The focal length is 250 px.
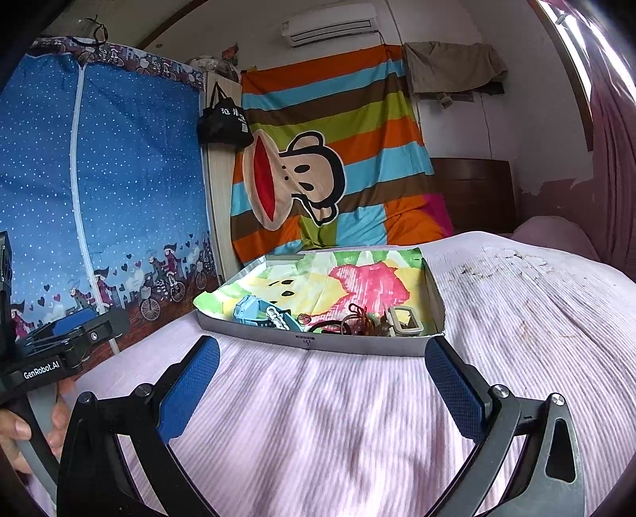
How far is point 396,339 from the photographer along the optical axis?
25.0cm

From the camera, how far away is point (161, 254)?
879mm

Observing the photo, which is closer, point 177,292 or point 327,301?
point 327,301

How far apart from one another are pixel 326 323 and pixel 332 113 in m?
1.61

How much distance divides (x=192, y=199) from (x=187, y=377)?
1.22 metres

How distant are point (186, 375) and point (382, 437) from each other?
162 millimetres

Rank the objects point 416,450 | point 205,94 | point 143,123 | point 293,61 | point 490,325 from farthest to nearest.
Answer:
point 293,61
point 205,94
point 143,123
point 490,325
point 416,450

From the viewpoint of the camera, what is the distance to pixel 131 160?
698mm

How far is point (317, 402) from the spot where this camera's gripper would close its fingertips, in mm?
120

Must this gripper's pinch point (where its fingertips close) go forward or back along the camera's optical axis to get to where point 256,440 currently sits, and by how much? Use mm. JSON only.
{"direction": "forward", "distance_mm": 37}

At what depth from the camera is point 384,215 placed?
131.7 centimetres

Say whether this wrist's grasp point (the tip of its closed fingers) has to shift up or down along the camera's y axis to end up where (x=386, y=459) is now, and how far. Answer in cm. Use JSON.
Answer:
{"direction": "down", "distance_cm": 10.9}

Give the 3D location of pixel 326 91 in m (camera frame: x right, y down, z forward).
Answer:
(0.051, -1.264, 1.418)

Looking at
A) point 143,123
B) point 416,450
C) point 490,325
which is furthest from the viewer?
point 143,123

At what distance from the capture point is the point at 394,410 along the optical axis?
0.18 m

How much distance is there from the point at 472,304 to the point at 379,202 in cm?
115.7

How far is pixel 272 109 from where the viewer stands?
1486 millimetres

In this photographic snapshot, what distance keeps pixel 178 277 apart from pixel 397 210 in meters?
1.19

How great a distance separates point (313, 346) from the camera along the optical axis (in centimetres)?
28.4

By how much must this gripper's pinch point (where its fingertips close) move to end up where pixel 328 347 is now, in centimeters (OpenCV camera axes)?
(0.9, 5.7, 14.8)

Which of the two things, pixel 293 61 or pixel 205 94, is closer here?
pixel 205 94

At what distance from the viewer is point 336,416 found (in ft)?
0.62

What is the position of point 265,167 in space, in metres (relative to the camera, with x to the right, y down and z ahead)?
(-0.345, -0.642, 1.442)

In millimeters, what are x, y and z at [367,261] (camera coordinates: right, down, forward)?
(94, -12, 475)

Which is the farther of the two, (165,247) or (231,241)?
(231,241)

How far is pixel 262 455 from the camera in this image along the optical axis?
0.496ft

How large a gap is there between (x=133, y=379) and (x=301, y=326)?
24.0cm
